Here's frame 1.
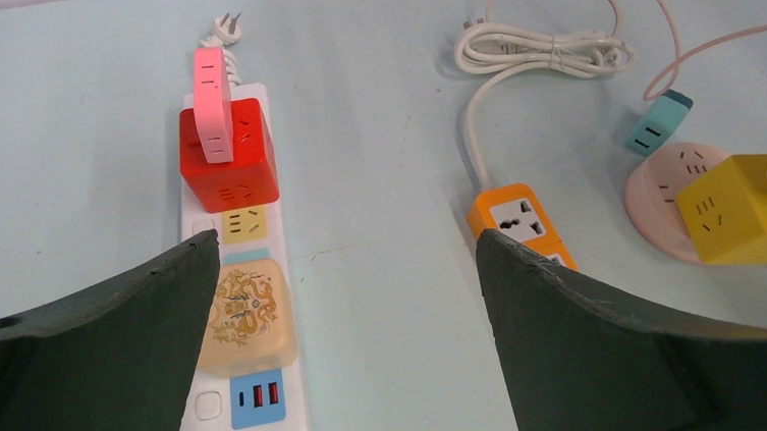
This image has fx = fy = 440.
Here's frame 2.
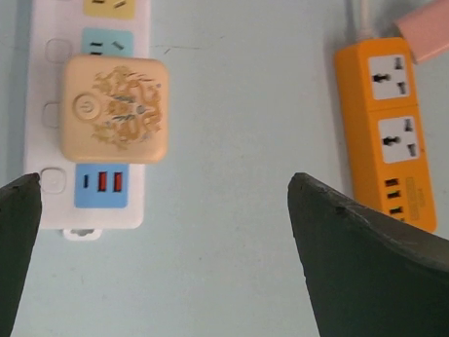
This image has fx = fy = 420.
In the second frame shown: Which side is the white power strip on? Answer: left
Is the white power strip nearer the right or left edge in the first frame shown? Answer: left
